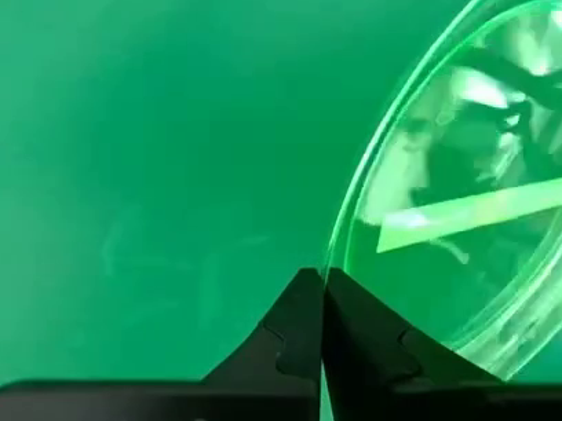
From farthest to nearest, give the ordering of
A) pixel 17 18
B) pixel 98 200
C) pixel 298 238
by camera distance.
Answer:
pixel 298 238 > pixel 98 200 > pixel 17 18

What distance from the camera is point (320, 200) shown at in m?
0.196

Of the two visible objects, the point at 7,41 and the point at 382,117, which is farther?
the point at 382,117

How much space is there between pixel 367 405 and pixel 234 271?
13.0 cm

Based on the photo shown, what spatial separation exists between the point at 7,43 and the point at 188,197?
8.2 cm

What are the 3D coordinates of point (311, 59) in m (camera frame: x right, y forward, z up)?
(0.012, 0.179, 0.060)

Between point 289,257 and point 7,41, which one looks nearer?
point 7,41

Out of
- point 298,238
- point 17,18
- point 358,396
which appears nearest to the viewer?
point 358,396

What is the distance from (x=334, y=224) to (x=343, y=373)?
12.0cm

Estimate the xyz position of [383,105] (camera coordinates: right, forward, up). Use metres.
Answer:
(0.044, 0.191, 0.045)

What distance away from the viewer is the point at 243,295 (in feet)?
0.655

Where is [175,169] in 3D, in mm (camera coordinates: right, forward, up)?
(-42, 178, 16)

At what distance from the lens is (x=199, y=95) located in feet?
0.566

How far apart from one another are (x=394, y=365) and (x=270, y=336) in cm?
2.0

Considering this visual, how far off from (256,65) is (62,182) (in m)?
0.087

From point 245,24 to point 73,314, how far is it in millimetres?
136

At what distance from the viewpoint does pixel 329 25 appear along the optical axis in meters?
0.177

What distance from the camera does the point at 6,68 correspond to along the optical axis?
0.508 ft

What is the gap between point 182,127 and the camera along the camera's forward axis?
174 mm

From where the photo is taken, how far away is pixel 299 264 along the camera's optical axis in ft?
0.663

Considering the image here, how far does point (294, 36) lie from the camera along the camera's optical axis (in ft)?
0.573

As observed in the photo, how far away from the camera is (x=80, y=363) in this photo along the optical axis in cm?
19.1

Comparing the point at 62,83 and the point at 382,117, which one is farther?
the point at 382,117
